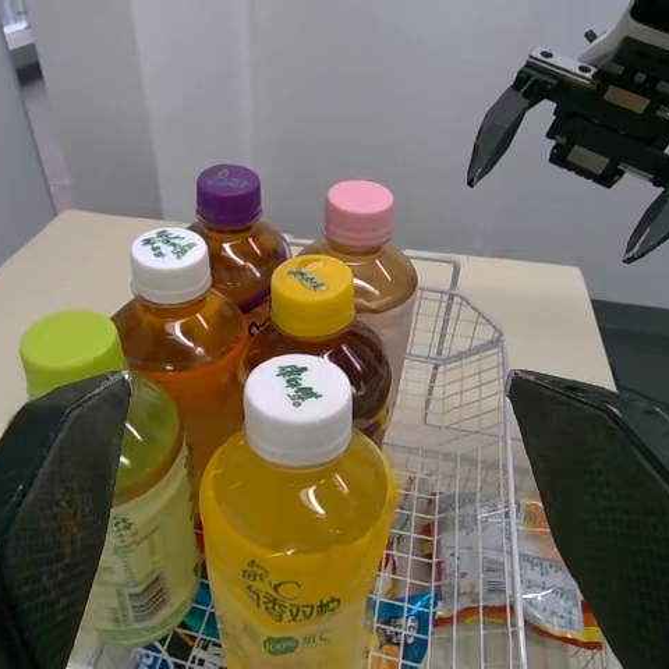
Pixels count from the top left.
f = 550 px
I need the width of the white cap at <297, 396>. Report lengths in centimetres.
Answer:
2.9 cm
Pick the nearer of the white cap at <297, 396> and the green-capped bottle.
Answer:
The white cap
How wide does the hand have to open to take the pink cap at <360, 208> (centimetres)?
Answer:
2.9 cm
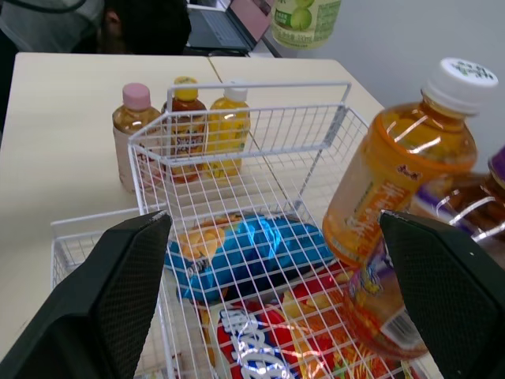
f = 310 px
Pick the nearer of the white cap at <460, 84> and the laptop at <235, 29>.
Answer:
The white cap
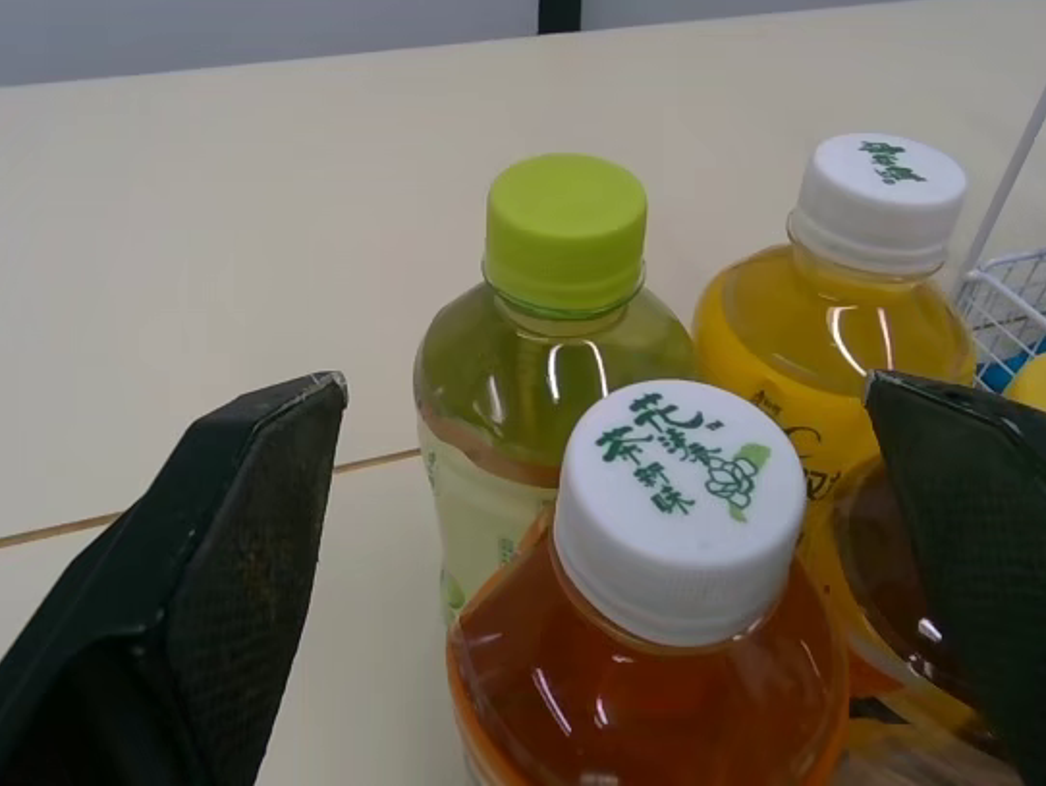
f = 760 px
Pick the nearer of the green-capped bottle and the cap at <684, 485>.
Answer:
The cap
